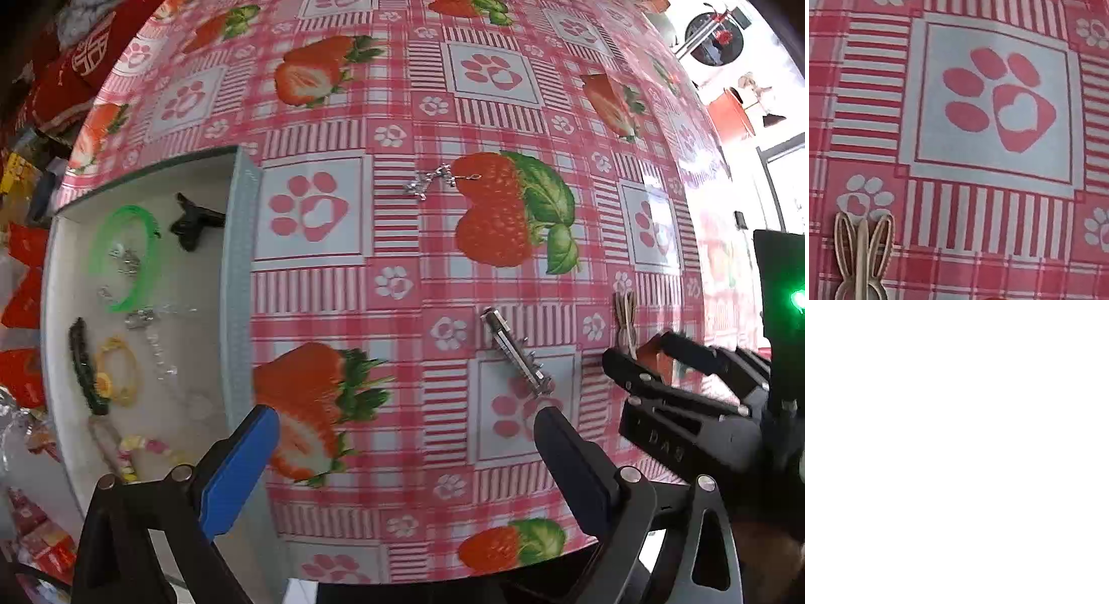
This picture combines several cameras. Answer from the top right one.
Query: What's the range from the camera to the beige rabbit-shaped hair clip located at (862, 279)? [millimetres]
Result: 109 mm.
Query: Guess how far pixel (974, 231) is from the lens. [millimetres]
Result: Maybe 122 mm.
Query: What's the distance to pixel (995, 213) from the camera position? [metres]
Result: That's 0.125 m.
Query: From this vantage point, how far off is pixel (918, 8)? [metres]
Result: Pixel (918, 8) sits about 0.142 m away.
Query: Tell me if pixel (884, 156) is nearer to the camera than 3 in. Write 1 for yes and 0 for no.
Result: 0
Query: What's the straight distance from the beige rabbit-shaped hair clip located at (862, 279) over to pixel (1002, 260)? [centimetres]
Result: That's roughly 5.3 cm.
